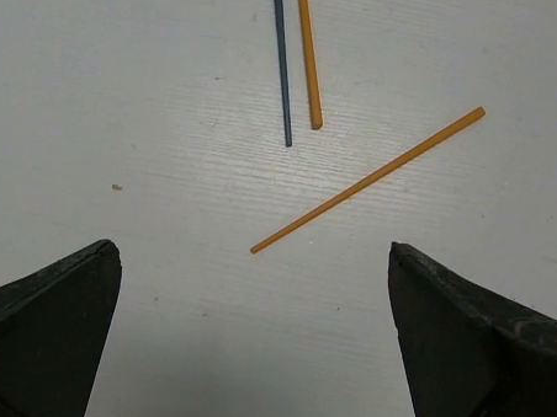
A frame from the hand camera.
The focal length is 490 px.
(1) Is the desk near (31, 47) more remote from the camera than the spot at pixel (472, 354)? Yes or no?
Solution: Yes.
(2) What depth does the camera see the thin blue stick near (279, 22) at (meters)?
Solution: 0.336 m.
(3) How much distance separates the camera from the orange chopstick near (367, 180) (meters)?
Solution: 0.331 m.
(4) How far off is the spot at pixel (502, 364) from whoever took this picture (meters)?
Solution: 0.077 m.
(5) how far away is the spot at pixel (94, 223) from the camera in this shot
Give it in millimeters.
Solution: 321 mm.
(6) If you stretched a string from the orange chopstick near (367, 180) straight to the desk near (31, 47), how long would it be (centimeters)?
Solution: 25.0 cm.
